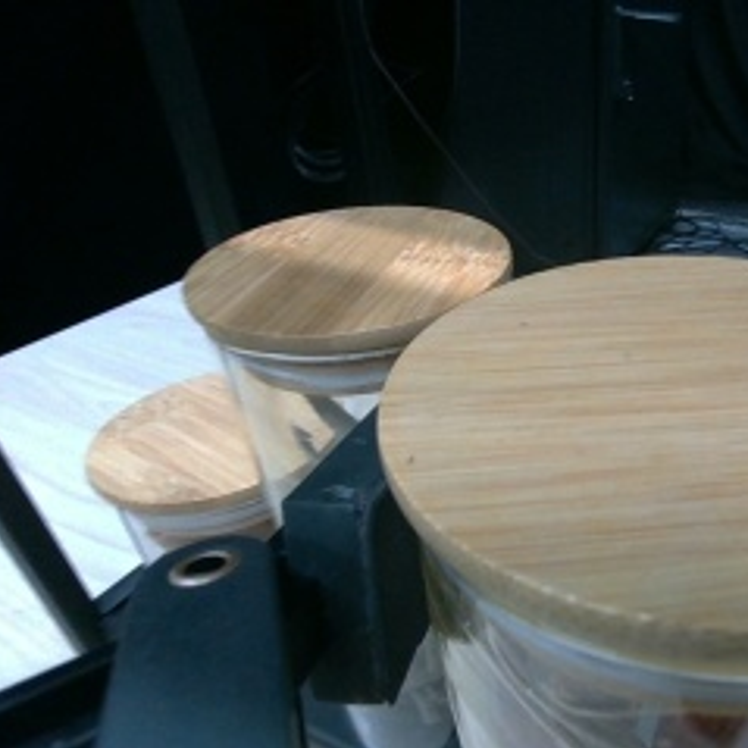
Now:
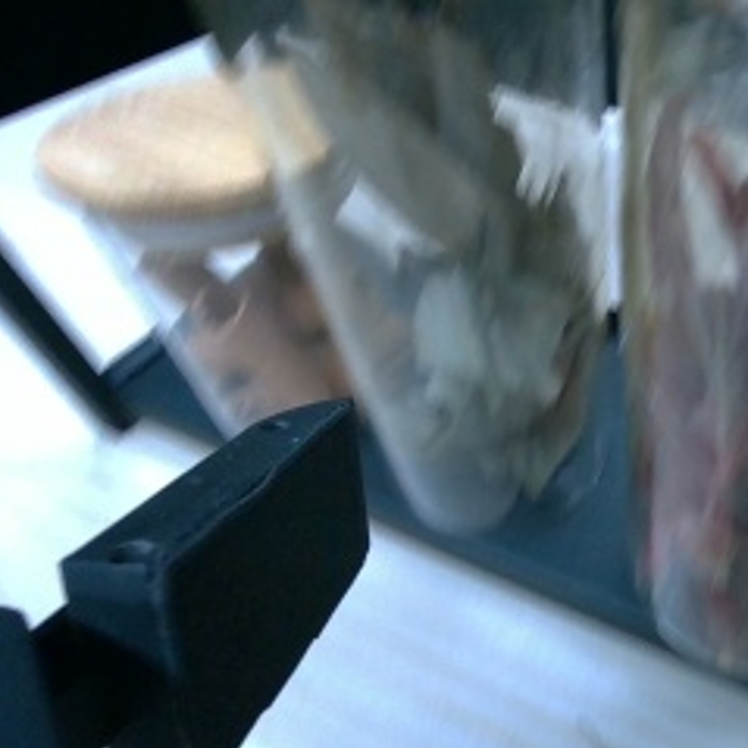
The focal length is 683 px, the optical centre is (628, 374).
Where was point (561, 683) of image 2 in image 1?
out of view
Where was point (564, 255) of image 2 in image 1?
hidden
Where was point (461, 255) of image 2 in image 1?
hidden
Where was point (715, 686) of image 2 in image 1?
out of view
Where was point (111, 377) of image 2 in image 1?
[101, 603]
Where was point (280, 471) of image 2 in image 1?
on the gripper
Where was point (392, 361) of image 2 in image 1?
hidden
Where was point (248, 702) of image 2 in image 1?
on the gripper
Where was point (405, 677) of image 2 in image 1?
out of view
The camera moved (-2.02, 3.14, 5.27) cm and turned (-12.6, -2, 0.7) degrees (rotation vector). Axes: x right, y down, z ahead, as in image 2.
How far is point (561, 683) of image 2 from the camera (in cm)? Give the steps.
Match in image 1: out of view, so can't triangulate
Depth ≈ 17.3 cm
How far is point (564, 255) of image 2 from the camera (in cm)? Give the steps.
Match in image 1: hidden, so can't triangulate
Depth ≈ 13.8 cm
